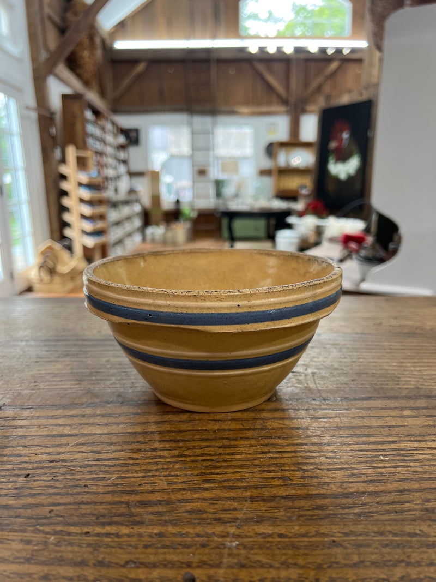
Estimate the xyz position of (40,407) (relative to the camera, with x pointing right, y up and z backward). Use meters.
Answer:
(-0.22, -0.15, -0.52)

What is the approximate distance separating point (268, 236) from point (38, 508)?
20.3ft

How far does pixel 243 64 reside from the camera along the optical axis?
27.1 ft

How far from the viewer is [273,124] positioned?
860 cm

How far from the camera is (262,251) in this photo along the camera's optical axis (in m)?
0.69

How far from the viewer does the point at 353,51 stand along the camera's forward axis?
317 inches

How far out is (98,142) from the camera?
19.5 ft

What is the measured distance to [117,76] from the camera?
27.1ft

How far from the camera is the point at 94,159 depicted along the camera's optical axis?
5.24 metres

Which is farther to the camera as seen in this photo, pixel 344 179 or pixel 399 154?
pixel 344 179

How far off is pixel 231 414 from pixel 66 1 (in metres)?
6.25

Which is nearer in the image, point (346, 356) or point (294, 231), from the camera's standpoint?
point (346, 356)

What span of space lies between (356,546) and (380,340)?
19.0 inches

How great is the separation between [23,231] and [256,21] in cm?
640

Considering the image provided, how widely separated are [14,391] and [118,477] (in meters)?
0.25

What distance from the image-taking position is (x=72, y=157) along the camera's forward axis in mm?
4215

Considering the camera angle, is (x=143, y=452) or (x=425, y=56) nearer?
(x=143, y=452)

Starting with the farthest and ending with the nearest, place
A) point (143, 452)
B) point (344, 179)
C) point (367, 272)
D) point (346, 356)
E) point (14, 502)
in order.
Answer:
point (344, 179) > point (367, 272) > point (346, 356) > point (143, 452) > point (14, 502)

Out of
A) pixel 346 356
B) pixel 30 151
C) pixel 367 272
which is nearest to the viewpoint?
pixel 346 356

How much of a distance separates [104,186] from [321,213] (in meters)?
2.60

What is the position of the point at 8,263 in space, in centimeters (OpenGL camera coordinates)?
(-185, 25, -363)

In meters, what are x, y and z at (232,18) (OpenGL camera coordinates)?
(0.27, 5.16, -7.77)

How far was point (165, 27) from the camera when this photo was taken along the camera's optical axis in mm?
8031
